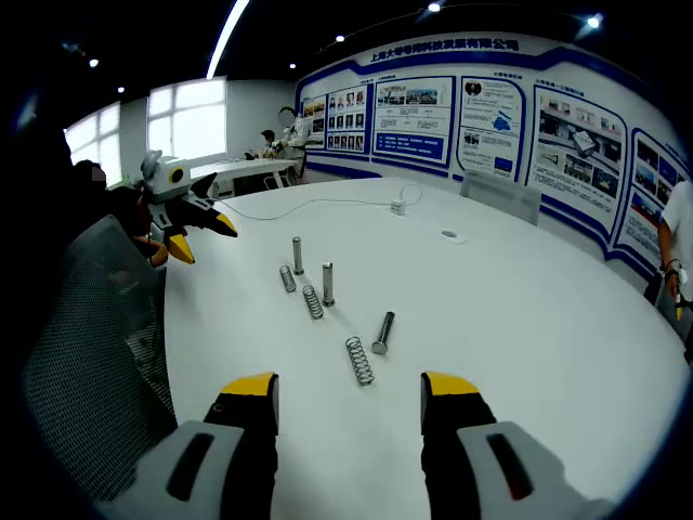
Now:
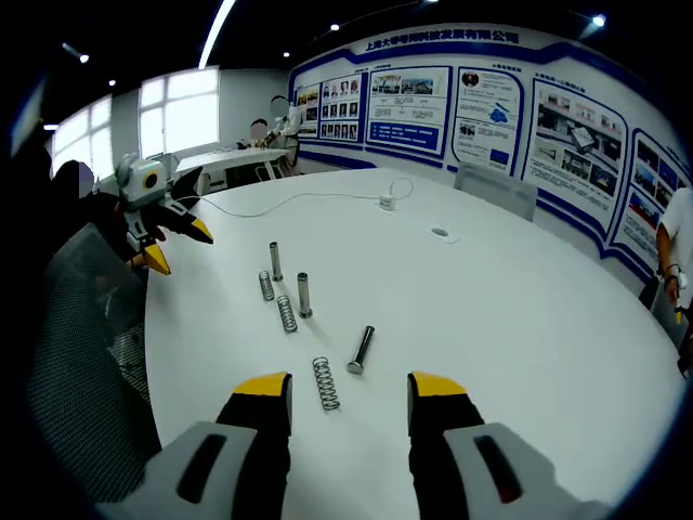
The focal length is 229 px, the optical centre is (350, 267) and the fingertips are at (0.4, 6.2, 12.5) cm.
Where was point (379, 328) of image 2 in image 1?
[398, 315]
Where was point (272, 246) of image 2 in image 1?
[295, 241]
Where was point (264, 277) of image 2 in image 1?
[285, 271]
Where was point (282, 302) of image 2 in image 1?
[307, 292]
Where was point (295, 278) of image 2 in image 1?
[319, 269]
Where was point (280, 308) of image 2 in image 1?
[306, 297]
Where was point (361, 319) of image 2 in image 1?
[381, 307]
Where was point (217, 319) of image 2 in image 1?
[239, 308]
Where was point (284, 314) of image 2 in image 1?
[309, 302]
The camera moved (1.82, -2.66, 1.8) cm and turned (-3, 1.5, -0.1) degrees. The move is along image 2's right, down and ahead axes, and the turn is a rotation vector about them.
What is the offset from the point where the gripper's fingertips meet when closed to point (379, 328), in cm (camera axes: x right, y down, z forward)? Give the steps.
Same point in image 1: (398, 315)
Lens distortion: small
Corrected for the turn = (398, 315) rotated by (3, -1.5, 0.1) degrees = (391, 302)
Parallax in y = 302 − 328 = -26 px
Pixels from centre = 302 − 267 = 35 px
Depth = (focal length × move down − pixels from centre × move ahead) ÷ parallax = (229 × (-2.66) − 35 × 1.8) ÷ (-26) = (-609.14 − 63) ÷ (-26) = -672.14 ÷ (-26) = 25.9 cm
Right of the camera ≈ 3.4 cm
Down from the camera ≈ 7.2 cm
From the fingertips = (right, down, depth) − fingertips = (3.4, 7.2, 25.9) − (0.4, 6.2, 12.5) = (3.0, 1.0, 13.4) cm
Between the fingers? no
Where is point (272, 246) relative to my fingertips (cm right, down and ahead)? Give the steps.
Same point in image 1: (295, 241)
Lens distortion: small
Corrected for the turn = (295, 241) rotated by (3, -1.5, 0.1) degrees = (288, 228)
Parallax in y = 228 − 246 = -18 px
Pixels from centre = 228 − 267 = -39 px
Depth = (focal length × move down − pixels from centre × move ahead) ÷ parallax = (229 × (-2.66) − (-39) × 1.8) ÷ (-18) = (-609.14 − (-70.2)) ÷ (-18) = -538.94 ÷ (-18) = 29.9 cm
Right of the camera ≈ -10.7 cm
Down from the camera ≈ -2.8 cm
From the fingertips = (right, down, depth) − fingertips = (-10.7, -2.8, 29.9) − (0.4, 6.2, 12.5) = (-11.1, -9.0, 17.4) cm
Between the fingers? no
